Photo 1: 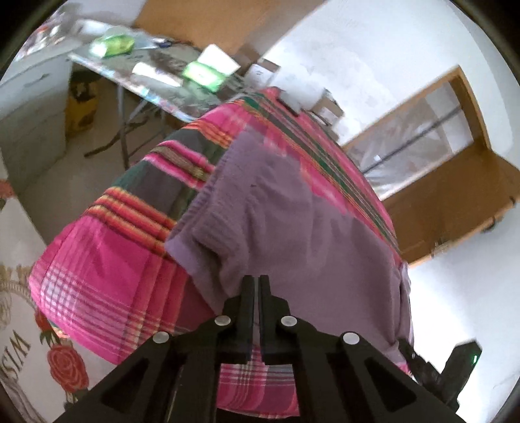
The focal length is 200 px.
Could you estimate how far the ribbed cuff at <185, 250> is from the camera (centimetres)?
11.4 centimetres
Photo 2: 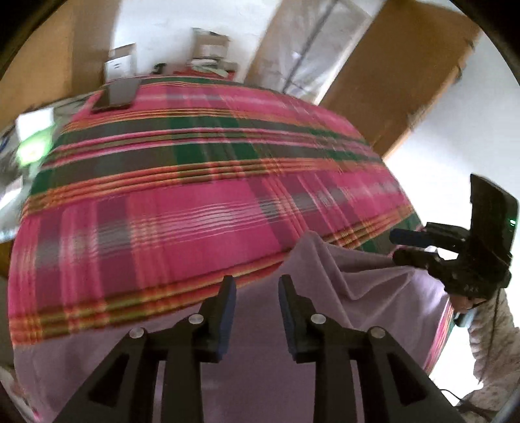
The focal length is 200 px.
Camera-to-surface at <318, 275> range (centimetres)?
15.8 centimetres
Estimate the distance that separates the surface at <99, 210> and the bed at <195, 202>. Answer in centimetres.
9.9 centimetres
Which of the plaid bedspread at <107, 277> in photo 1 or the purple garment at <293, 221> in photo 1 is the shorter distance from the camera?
the plaid bedspread
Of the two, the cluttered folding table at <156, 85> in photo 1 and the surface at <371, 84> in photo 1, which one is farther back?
the surface at <371, 84> in photo 1
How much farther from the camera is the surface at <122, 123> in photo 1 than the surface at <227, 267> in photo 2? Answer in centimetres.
38.4 centimetres
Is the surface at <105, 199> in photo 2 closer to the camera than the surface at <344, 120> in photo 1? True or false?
true
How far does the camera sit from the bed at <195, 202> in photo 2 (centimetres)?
19.0 centimetres
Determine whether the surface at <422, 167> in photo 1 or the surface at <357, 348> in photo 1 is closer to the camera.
the surface at <357, 348> in photo 1
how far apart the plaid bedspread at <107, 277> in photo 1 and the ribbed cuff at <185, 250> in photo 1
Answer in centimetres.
5.3 centimetres
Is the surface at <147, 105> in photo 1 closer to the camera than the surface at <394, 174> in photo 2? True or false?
true
